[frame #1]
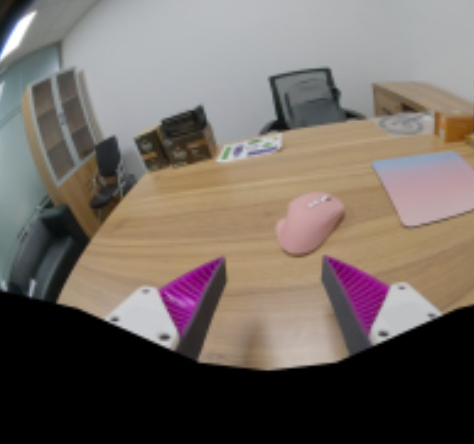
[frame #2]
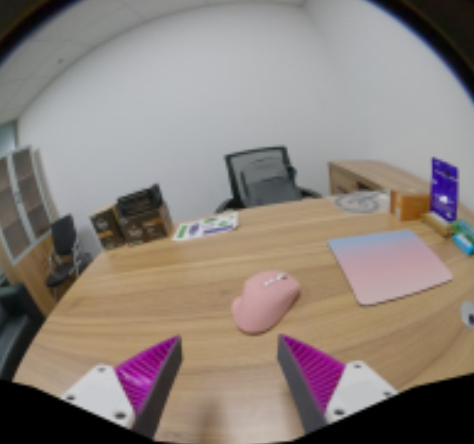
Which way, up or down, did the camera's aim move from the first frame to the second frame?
up
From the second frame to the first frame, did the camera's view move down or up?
down
